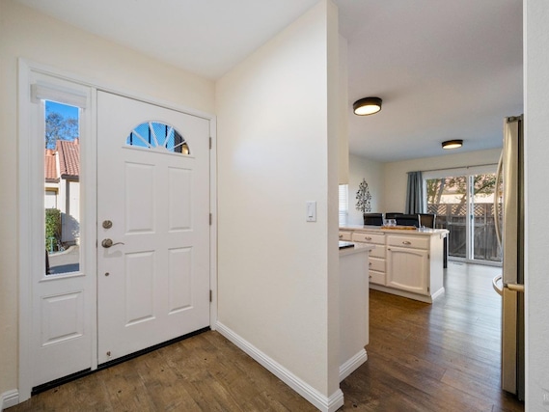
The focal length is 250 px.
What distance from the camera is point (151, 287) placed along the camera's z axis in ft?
6.68

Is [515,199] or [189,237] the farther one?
[189,237]

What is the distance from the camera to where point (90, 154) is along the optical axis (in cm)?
174

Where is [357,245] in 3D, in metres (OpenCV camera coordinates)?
(0.68, 0.33, 2.04)

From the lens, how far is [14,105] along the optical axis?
1.46 metres

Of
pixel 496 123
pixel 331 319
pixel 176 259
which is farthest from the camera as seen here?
pixel 496 123

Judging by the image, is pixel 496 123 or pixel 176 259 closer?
pixel 176 259

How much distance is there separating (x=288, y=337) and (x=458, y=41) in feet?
8.26

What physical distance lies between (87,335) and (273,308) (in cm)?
135

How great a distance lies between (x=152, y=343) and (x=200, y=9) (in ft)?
8.24

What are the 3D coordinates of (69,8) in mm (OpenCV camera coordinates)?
(-1306, -1260, 1528)

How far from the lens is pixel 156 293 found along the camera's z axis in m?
2.06

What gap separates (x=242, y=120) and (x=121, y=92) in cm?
96

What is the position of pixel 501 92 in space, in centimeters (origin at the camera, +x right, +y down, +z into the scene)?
(246, -124, 274)

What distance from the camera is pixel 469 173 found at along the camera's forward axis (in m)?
5.64

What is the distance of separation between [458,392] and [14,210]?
304cm

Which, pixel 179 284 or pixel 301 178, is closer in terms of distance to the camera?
pixel 301 178

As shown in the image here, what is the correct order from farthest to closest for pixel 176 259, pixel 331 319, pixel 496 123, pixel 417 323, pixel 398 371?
pixel 496 123 → pixel 417 323 → pixel 176 259 → pixel 398 371 → pixel 331 319

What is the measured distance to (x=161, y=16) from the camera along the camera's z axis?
1.61 meters

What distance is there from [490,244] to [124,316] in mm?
6858

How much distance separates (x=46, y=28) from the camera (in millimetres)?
1583

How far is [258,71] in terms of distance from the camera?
1952mm

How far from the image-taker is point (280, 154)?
5.84 feet
